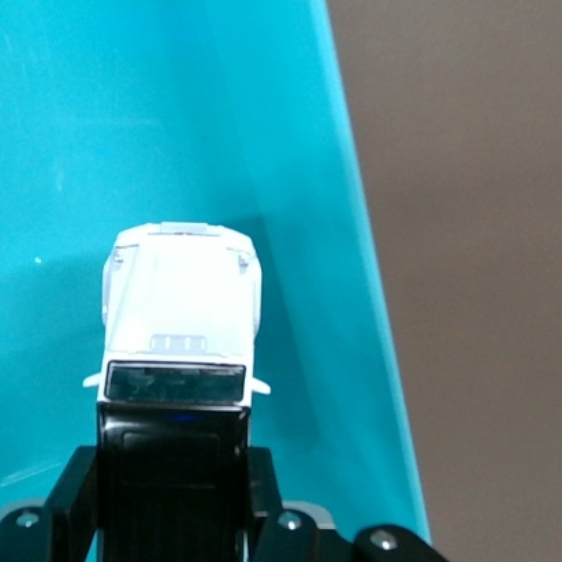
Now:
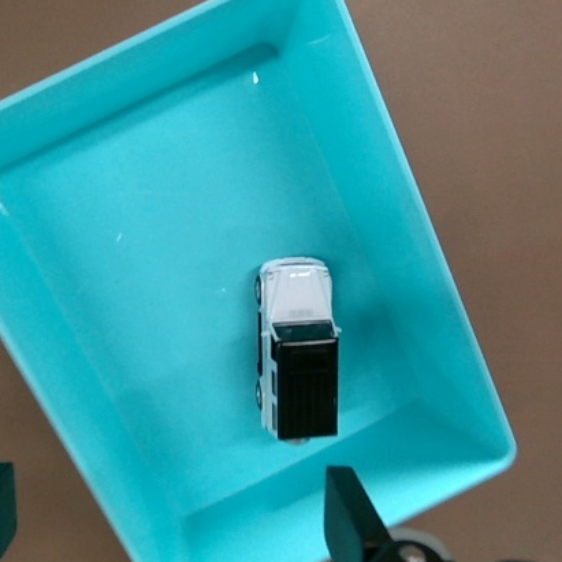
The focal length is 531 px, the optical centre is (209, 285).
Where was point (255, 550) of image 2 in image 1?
out of view
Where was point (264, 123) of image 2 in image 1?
[147, 4]
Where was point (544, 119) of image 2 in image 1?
out of view
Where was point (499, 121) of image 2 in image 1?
[503, 73]
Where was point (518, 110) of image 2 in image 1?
[532, 62]
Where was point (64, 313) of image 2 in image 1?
out of view
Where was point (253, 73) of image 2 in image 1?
out of view
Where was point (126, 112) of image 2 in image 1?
out of view
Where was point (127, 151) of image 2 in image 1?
out of view
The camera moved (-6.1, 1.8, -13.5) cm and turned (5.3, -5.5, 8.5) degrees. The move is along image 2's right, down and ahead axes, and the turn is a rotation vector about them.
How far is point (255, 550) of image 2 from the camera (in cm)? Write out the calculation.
In image 1: out of view, so can't triangulate
Depth by eye ~ 35.2 cm
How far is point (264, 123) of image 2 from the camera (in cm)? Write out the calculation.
In image 1: (147, 4)
Lens distortion: small
Corrected for the turn = (147, 4) rotated by (-5.3, 5.5, -8.5) degrees = (164, 74)
Disparity in x = 164 - 264 = -100 px
Pixels from centre = 164 - 209 = -45 px
Depth = (focal length * move right - pixels from centre * move ahead) / disparity = (531 * (-6.1) - (-45) * (-13.5)) / (-100) = (-3239.1 - 607.5) / (-100) = -3846.6 / (-100) = 38.5 cm
